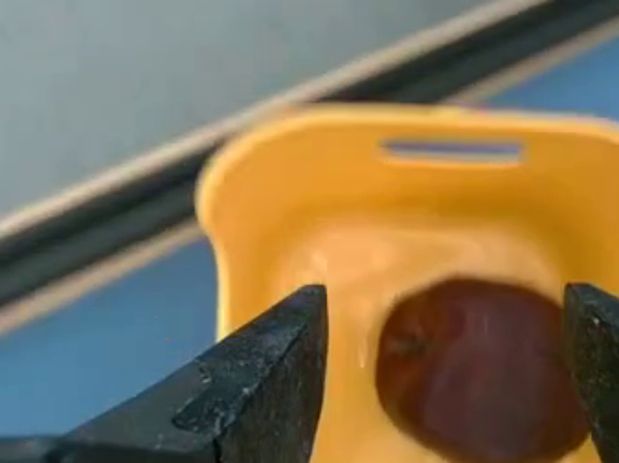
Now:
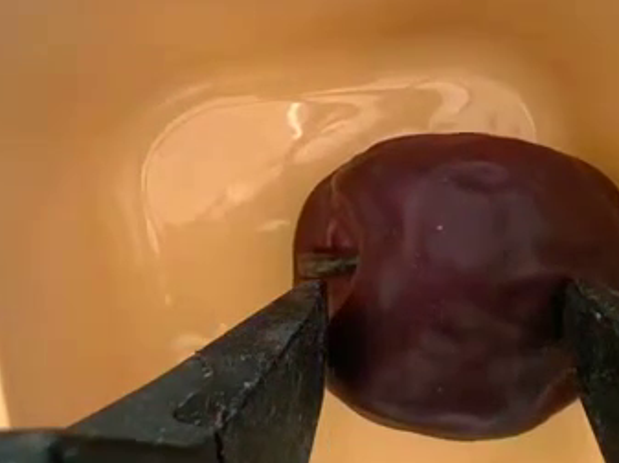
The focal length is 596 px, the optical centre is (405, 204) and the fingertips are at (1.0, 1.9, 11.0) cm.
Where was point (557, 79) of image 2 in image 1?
[560, 244]
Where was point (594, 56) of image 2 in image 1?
[585, 235]
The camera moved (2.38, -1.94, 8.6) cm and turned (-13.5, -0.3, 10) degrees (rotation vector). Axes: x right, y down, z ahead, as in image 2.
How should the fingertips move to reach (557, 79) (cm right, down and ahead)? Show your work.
In image 1: (560, 244)
Lens distortion: small
Without the rotation = (560, 244) rotated by (13.5, 0.3, -10) degrees = (558, 75)
Shift in y = 75 - 79 = -4 px, too small to triangulate
Depth ~ 14.7 cm
Right of the camera = (x - centre x) * depth / focal length = (557 - 405) * 14.7 / 596 = 3.7 cm
Down from the camera = (y - centre y) * depth / focal length = (79 - 204) * 14.7 / 596 = -3.1 cm
Offset = (right, down, depth) - fingertips = (3.7, -3.1, 14.7) - (1.0, 1.9, 11.0) = (2.7, -5.0, 3.7) cm
Between the fingers? no
